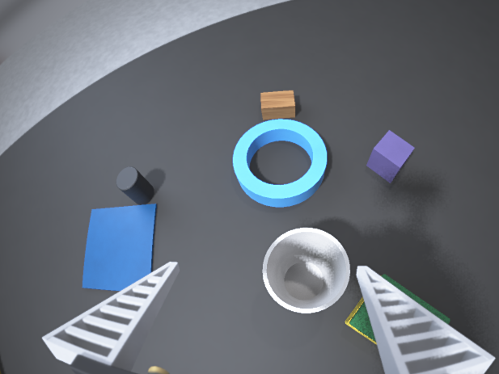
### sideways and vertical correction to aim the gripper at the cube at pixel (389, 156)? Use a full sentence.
The end effector points straight at the cube at pixel (389, 156) after shifting 120 mm right and 11 mm up.

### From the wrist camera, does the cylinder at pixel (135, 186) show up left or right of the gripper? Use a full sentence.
For alignment with the cylinder at pixel (135, 186), the direction of travel is left.

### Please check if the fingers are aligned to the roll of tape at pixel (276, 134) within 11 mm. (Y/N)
N.

